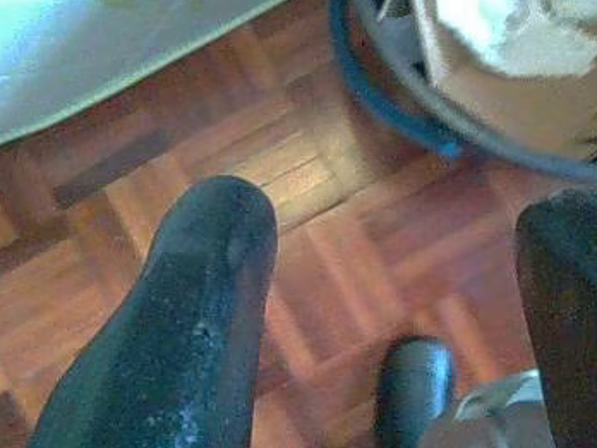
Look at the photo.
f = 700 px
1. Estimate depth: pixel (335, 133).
Roughly 65.2cm from the viewpoint.
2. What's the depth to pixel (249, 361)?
8.4cm or so.
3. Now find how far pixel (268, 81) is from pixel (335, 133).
Close to 8.1cm.
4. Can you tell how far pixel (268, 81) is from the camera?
The camera is 65.6cm from pixel (268, 81).
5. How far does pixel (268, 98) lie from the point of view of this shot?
65.7cm or so.
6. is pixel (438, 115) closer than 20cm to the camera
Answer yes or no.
No.
